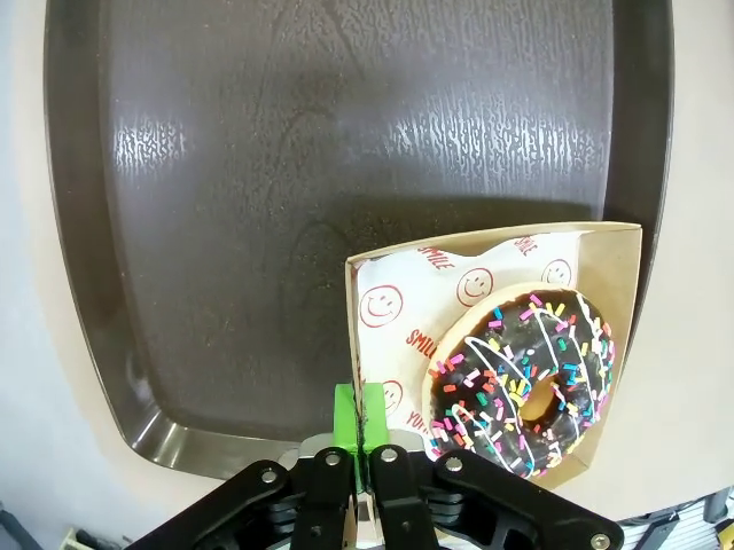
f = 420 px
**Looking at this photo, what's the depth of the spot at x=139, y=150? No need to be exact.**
Close to 18 cm.

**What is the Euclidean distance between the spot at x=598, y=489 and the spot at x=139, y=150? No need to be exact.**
About 37 cm.

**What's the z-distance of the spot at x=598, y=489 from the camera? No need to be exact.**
I'd estimate 25 cm.

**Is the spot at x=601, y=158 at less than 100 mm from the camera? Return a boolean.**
False

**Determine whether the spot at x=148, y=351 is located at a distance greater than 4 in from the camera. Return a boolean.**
True

